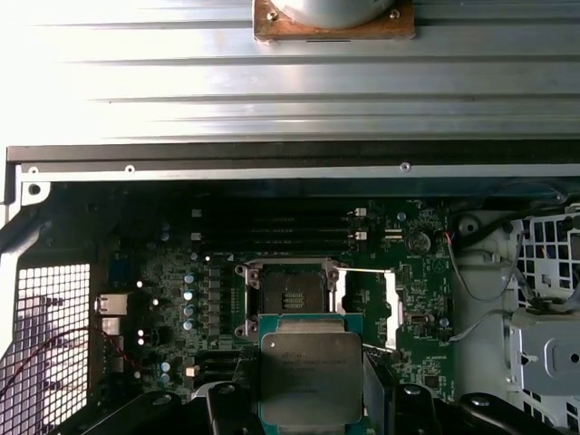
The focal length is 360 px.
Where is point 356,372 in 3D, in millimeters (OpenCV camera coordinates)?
(27, 61, 144)

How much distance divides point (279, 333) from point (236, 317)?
0.184 metres

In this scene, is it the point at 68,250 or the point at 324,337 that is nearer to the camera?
the point at 324,337

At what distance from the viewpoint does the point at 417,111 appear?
345 millimetres

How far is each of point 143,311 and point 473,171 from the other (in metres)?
0.286

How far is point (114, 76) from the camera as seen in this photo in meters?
0.351

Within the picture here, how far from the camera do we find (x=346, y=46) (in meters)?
0.352

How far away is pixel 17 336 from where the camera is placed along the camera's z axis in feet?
0.702

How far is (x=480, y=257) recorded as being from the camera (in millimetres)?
339

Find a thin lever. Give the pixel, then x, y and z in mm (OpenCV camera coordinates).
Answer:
(362,268), at (65, 42, 322)

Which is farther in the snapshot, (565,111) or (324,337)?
(565,111)

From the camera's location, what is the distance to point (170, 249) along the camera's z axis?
326 millimetres

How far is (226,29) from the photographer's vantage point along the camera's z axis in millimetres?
355

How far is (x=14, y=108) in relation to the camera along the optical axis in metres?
0.349

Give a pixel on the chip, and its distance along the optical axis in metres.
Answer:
[310,375], 0.145 metres

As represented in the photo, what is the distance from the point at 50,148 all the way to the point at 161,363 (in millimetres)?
210

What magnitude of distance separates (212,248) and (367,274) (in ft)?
0.463

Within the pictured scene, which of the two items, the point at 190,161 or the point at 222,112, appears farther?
the point at 222,112

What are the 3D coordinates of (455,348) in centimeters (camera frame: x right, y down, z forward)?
(14.7, 11.3, 31.7)
